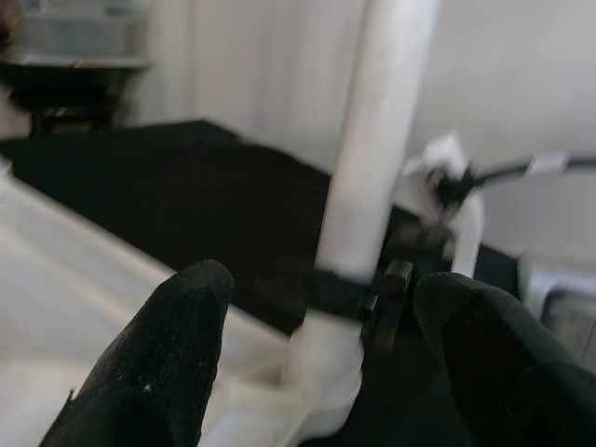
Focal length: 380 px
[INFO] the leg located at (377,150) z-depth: 0.207 metres
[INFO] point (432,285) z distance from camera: 0.094 metres
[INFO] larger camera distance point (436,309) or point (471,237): Point (471,237)
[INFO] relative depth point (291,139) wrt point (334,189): 0.607 metres
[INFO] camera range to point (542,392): 0.060 metres
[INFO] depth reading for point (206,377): 0.078 metres
